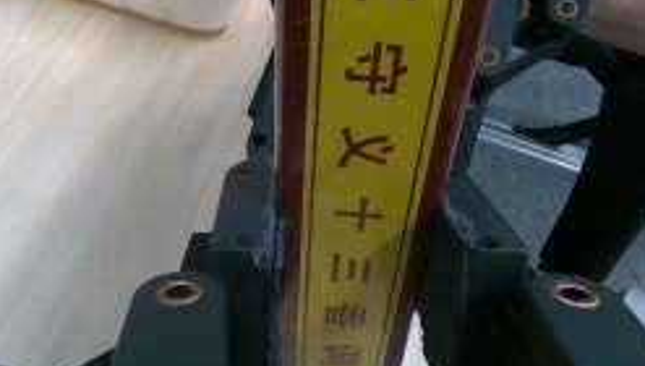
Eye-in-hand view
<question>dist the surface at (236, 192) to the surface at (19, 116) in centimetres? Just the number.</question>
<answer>19</answer>
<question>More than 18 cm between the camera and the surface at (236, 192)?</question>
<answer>No</answer>
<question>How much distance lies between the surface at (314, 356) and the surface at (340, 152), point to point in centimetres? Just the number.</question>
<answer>5</answer>
